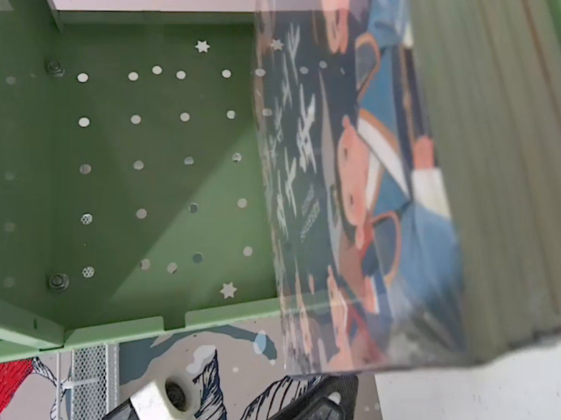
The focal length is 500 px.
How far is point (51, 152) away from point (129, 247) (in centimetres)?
7.4

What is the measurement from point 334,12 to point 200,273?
21.4 centimetres

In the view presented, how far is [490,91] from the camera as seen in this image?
6.9 centimetres

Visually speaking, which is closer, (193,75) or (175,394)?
(175,394)

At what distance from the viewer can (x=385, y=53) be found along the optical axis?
84 mm

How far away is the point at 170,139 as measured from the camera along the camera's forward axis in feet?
1.096

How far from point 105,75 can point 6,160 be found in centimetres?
10.3

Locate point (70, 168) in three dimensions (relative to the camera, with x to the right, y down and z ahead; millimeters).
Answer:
(-123, -24, 322)

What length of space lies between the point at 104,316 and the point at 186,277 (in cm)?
4.7

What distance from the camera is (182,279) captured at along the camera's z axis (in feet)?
1.004

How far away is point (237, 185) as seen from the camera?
1.078 feet

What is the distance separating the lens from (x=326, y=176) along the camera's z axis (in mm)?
143

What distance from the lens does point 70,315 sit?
0.966 feet

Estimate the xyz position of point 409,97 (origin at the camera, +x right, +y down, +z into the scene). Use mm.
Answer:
(20, -16, 74)

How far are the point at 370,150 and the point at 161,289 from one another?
0.751ft

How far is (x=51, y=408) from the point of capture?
26.65 inches

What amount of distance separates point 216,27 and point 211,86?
0.148ft

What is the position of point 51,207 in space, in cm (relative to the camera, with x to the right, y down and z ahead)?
(-13.0, -0.1, 31.3)

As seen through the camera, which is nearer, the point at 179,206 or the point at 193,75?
the point at 179,206

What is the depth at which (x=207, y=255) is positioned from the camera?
312mm
